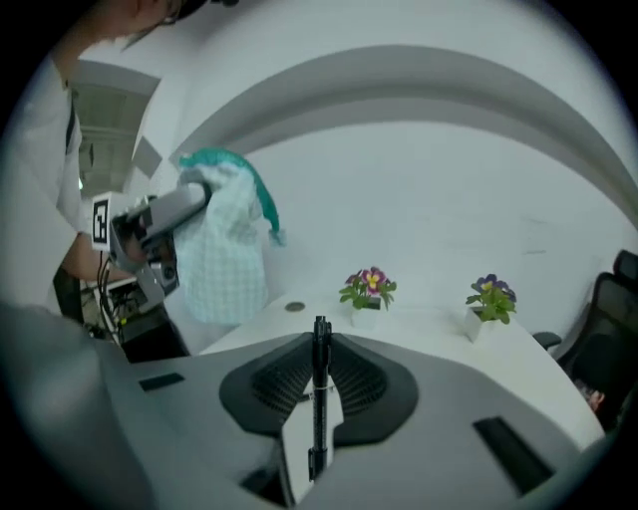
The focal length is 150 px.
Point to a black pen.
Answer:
(319, 399)

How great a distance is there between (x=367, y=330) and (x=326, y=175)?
45.9 cm

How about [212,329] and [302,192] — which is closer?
[302,192]

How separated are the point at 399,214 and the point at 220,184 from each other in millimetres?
430

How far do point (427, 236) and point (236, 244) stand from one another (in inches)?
18.40

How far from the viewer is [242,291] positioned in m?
0.13

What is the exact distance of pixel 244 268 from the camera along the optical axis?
12.8cm

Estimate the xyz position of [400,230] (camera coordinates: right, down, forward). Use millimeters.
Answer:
(234, -81, 408)

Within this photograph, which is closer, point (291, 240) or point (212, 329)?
point (291, 240)

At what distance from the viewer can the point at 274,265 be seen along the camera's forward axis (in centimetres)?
59.3

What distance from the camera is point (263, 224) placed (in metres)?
0.56

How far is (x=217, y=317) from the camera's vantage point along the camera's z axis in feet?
0.41

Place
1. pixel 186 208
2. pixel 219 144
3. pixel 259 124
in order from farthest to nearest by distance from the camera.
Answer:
pixel 219 144
pixel 259 124
pixel 186 208

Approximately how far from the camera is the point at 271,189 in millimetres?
517

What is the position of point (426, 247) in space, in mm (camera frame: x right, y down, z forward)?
(312, -31, 392)

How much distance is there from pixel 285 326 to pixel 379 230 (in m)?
0.38

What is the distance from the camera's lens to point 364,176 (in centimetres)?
40.4

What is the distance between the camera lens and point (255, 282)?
0.449ft
